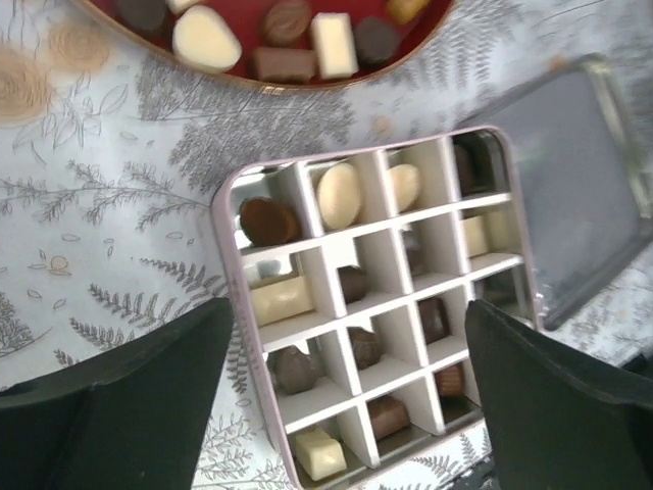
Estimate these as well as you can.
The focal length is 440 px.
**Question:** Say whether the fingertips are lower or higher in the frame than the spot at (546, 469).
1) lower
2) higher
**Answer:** 2)

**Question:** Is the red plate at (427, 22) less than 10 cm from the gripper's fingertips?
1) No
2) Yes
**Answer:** 1)

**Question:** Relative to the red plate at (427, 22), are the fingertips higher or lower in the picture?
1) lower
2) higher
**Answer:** 1)

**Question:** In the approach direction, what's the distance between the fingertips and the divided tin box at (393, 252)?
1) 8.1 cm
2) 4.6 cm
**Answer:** 1)

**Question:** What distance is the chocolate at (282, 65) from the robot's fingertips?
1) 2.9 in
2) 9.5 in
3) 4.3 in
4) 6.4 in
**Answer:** 4)

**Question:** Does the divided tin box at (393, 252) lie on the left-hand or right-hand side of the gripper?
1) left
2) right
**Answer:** 2)

